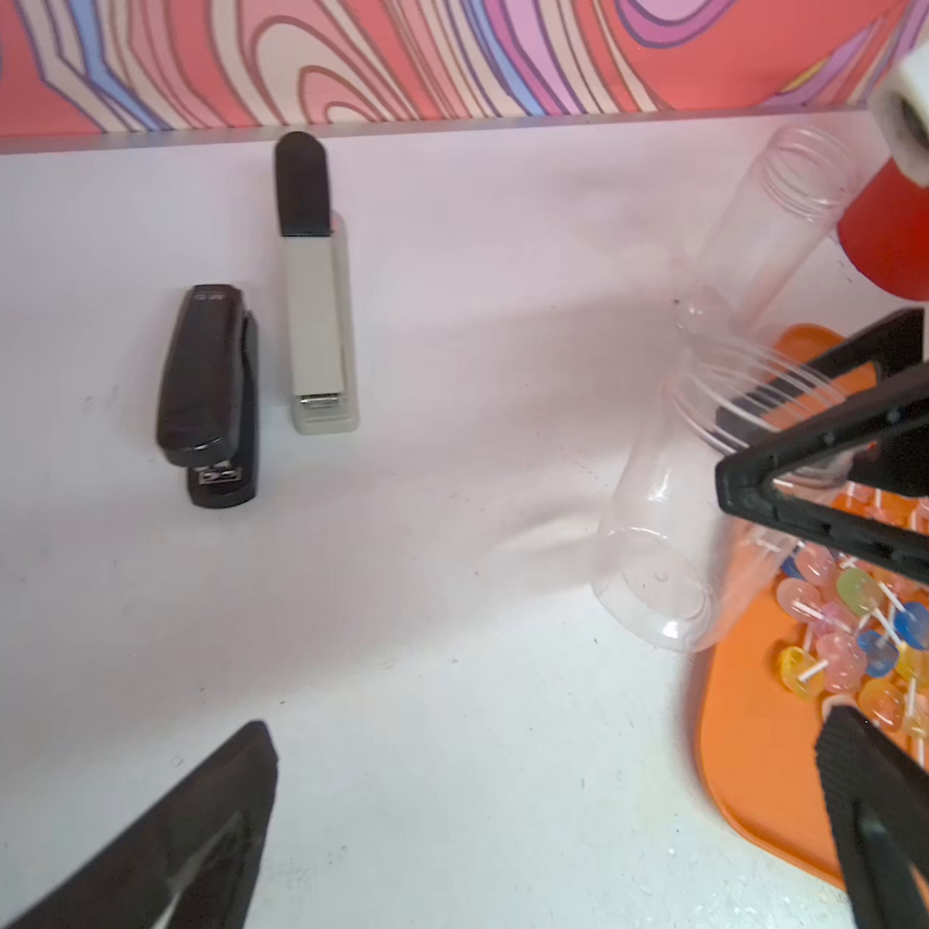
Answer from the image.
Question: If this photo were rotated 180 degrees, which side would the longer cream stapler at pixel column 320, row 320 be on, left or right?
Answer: right

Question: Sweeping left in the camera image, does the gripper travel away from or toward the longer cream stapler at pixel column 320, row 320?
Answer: toward

